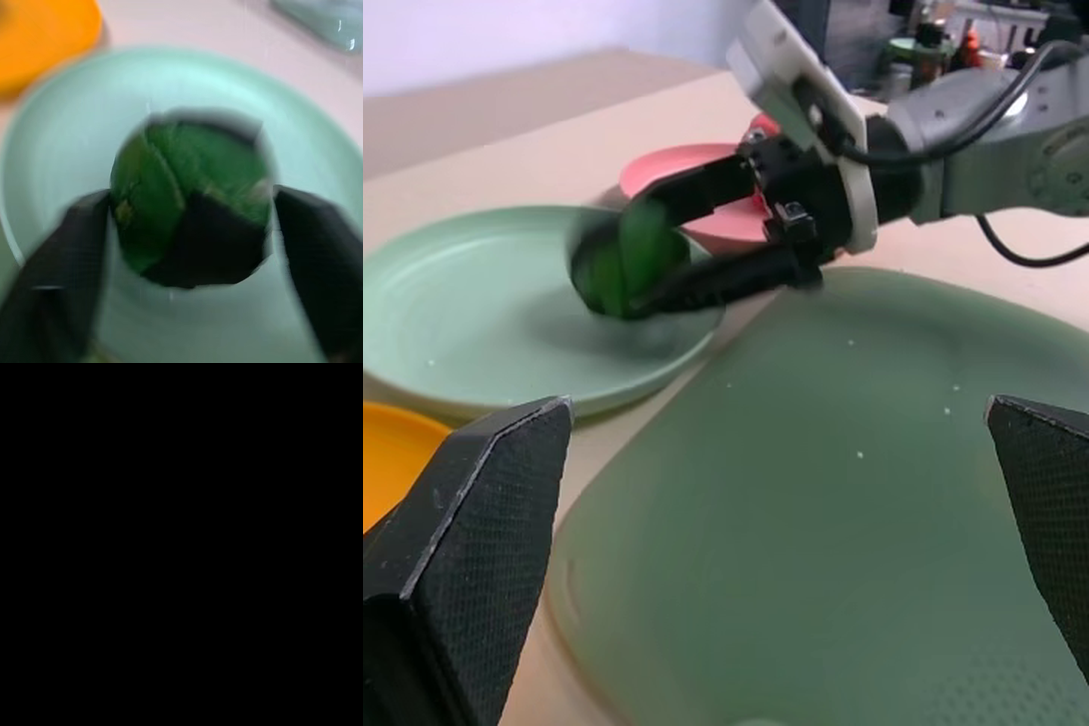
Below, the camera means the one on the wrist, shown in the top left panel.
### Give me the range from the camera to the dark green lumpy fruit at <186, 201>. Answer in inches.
3.1

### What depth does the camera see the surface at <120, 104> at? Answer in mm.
184

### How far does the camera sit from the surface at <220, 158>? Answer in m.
0.086

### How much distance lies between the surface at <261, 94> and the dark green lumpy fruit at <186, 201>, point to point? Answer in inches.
6.4

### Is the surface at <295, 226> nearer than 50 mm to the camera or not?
No

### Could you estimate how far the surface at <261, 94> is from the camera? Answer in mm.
218

